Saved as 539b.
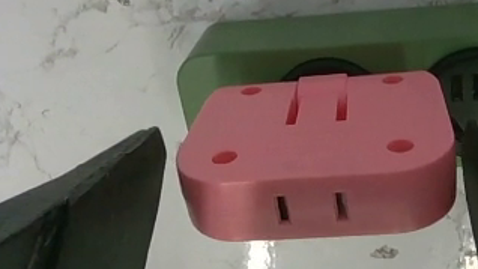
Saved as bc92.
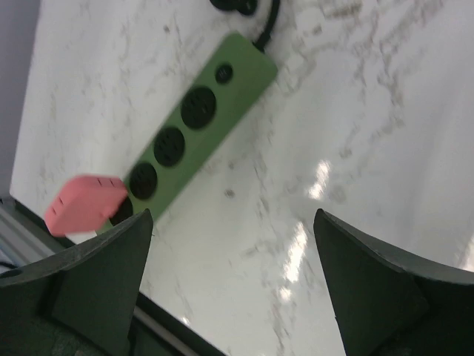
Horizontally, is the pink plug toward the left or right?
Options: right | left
left
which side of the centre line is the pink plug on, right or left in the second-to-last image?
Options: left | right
right
